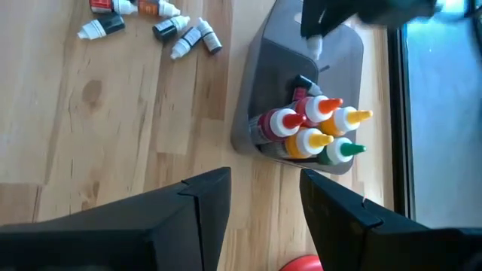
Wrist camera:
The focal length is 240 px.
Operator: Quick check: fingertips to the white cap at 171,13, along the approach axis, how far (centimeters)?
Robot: Approximately 23 cm.
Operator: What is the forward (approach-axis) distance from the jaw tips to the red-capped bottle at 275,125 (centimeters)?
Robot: Approximately 13 cm.
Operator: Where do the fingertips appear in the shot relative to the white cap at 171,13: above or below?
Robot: Below.
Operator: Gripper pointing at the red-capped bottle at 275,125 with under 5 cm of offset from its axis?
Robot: Yep.
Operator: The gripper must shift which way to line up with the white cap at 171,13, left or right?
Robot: Left.
